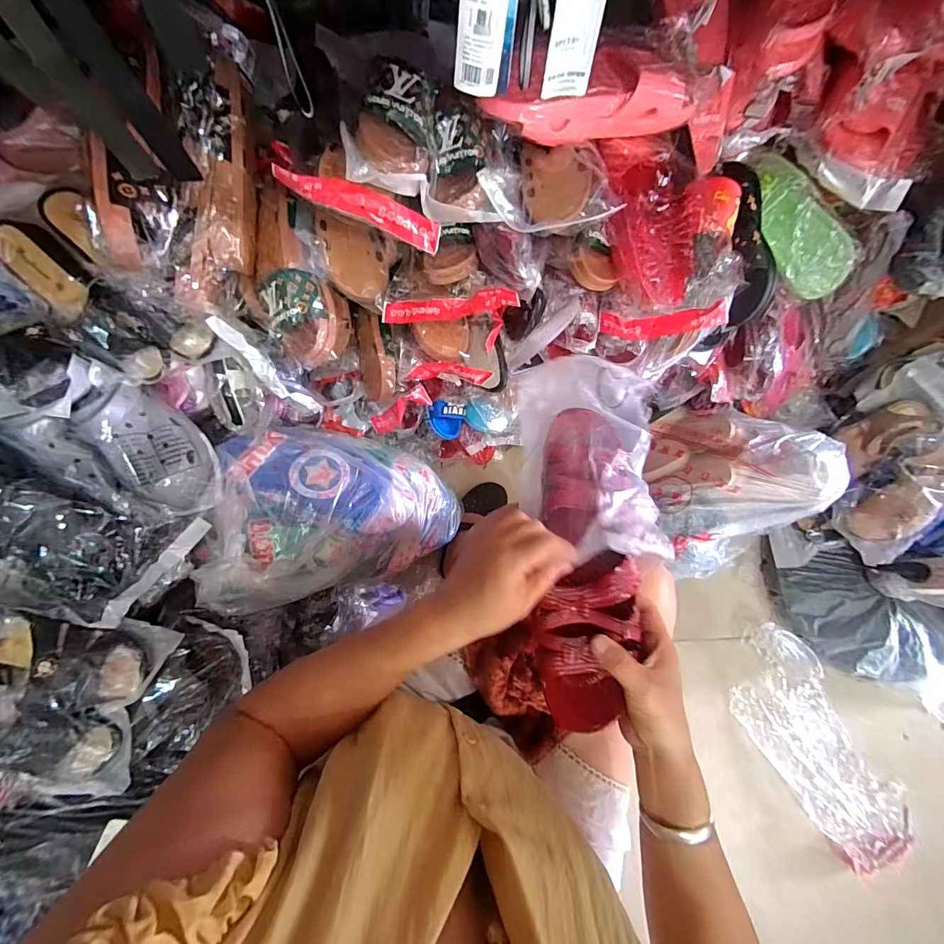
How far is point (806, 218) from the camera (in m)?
0.696
